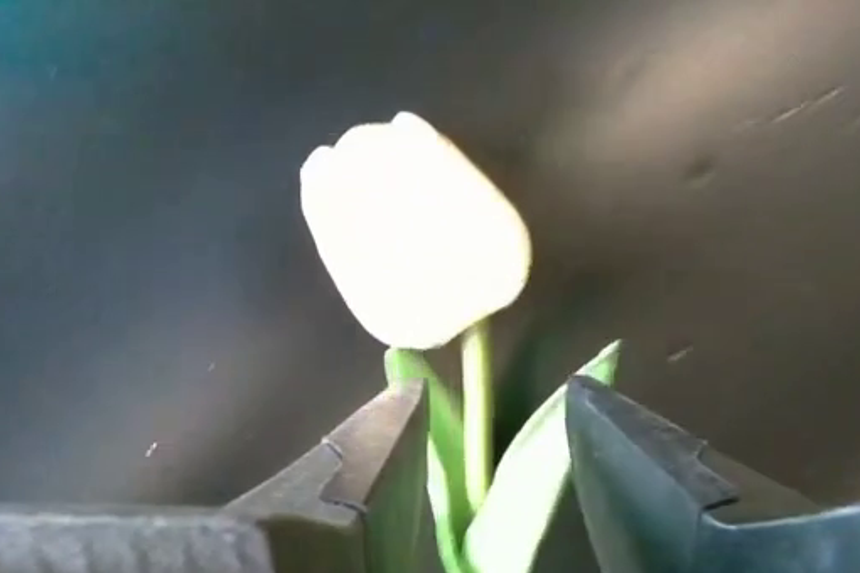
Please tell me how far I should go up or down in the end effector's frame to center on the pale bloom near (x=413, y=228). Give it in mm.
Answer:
33 mm up.
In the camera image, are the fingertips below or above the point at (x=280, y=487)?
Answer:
Above.
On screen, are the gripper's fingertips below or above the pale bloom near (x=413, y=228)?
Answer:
Below.
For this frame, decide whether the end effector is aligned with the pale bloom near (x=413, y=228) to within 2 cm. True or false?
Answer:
False.
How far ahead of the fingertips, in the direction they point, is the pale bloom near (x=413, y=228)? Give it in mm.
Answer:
About 13 mm.
